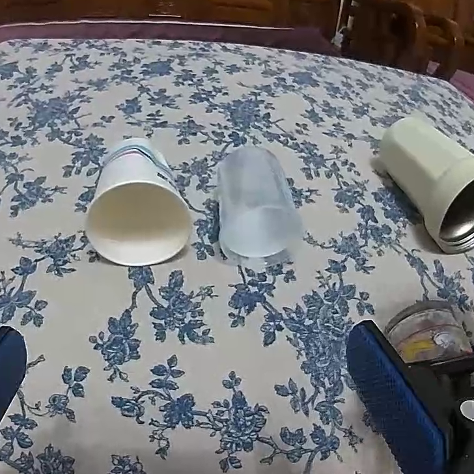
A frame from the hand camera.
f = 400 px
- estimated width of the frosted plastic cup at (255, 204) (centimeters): 5
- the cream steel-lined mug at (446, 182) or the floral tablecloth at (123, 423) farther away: cream steel-lined mug
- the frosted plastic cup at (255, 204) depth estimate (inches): 10
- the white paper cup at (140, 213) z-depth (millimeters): 264
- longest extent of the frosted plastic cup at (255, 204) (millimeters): 88
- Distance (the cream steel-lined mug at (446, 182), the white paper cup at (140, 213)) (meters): 0.25
